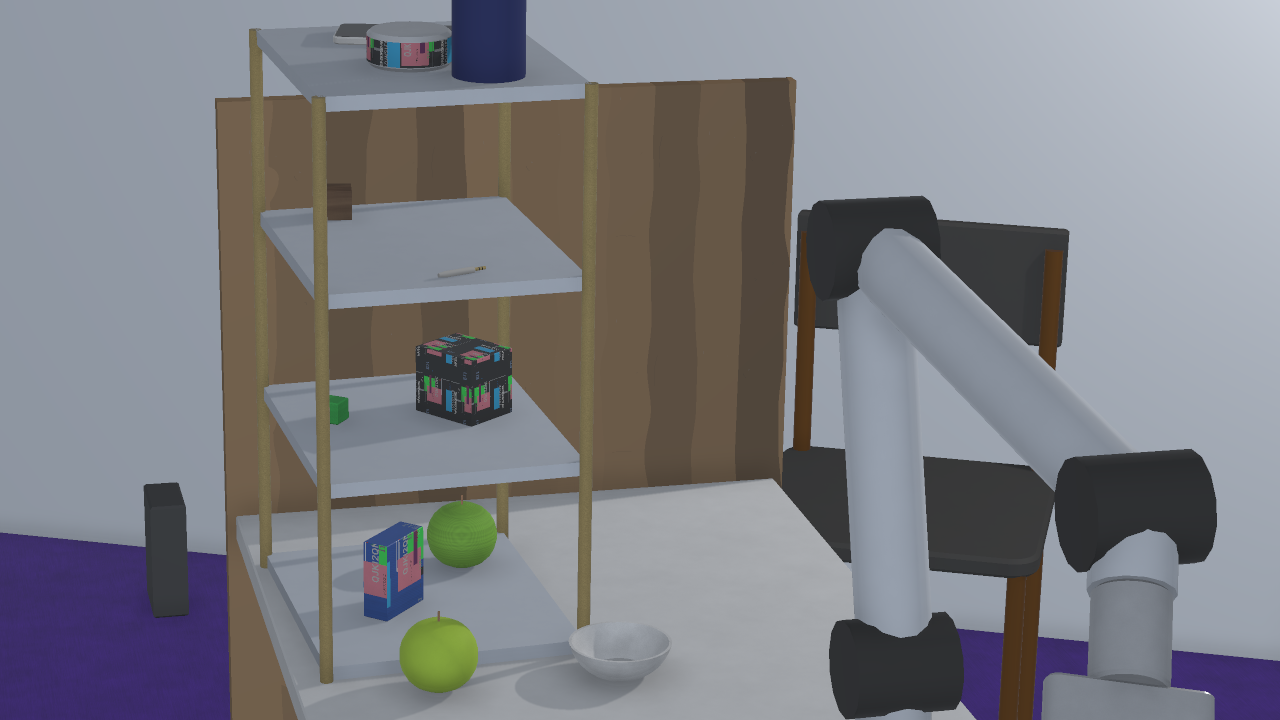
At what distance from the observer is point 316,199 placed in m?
2.833

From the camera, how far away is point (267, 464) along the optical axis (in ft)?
10.628

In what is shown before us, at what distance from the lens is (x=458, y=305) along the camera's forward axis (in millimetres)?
3413

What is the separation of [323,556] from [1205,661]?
8.426ft

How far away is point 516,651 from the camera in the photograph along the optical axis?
3.049 m

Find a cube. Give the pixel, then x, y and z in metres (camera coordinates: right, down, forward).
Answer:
(339,201), at (-0.314, -0.166, 3.122)

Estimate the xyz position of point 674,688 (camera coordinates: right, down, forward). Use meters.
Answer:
(0.035, 0.329, 2.993)

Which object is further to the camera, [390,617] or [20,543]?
[20,543]

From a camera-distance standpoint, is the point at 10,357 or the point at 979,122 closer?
the point at 979,122

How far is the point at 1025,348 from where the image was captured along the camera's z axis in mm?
2510

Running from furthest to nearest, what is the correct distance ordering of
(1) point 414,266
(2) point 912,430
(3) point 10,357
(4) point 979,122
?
(3) point 10,357
(4) point 979,122
(1) point 414,266
(2) point 912,430

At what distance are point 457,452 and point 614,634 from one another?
24.9 centimetres

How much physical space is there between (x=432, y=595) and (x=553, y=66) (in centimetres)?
59.8

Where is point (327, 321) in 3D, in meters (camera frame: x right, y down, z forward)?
(-0.301, -0.037, 2.874)

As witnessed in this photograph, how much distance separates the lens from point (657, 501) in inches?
137.67

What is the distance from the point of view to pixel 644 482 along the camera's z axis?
3.539 metres

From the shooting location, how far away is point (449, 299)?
291.1 centimetres

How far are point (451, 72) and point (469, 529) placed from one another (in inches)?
21.54

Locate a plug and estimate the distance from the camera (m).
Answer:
(460, 271), 2.939 m
